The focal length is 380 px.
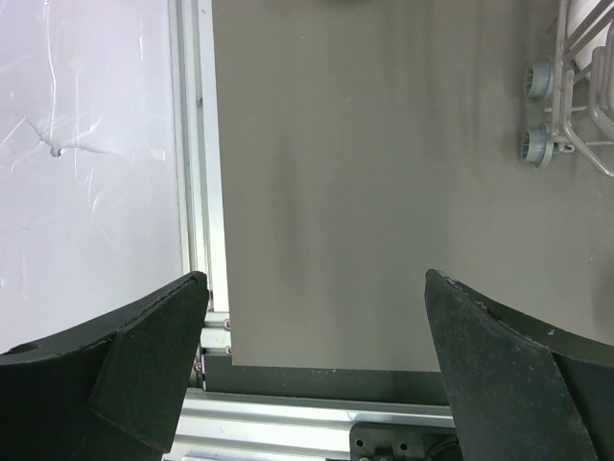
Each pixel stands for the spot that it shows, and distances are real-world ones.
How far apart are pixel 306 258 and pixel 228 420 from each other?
0.629 feet

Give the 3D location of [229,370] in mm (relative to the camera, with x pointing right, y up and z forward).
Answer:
(-90, -152, 408)

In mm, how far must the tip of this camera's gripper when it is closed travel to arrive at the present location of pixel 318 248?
217

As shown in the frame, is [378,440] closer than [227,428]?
Yes

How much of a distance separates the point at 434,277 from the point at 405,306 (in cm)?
21.5

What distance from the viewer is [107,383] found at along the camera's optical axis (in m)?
0.080

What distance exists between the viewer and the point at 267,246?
14.98 inches

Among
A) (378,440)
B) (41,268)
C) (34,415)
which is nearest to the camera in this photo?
(34,415)

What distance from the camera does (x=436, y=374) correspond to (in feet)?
1.130

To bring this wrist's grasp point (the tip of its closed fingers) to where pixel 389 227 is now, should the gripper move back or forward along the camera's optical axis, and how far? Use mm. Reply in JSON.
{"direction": "forward", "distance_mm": 198}

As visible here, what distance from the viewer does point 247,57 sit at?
0.384m

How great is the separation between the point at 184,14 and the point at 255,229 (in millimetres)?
270

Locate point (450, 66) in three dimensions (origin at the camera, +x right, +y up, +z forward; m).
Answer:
(0.123, 0.146, 0.330)

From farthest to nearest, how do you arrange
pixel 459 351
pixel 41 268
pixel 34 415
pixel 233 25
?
pixel 233 25 → pixel 41 268 → pixel 459 351 → pixel 34 415

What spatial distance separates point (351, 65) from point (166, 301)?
0.312 meters

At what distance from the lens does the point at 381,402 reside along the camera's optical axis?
0.361m

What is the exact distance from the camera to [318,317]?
0.367 metres

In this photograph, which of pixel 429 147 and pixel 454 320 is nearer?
pixel 454 320

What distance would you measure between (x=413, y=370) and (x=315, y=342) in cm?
9.5

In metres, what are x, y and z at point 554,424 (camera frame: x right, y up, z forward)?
(0.044, -0.035, 0.067)

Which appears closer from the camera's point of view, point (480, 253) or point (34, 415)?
point (34, 415)

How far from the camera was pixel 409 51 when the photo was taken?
1.113 ft

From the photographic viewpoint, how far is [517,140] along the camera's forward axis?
1.039 feet

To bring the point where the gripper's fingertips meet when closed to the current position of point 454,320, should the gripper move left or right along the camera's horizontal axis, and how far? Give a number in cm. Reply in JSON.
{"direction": "right", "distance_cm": 4.4}

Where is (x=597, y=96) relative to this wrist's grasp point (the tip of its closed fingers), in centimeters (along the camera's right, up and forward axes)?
(13.6, 8.4, 2.9)

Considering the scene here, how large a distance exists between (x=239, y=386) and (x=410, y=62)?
0.369 meters

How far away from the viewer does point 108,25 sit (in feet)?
1.220
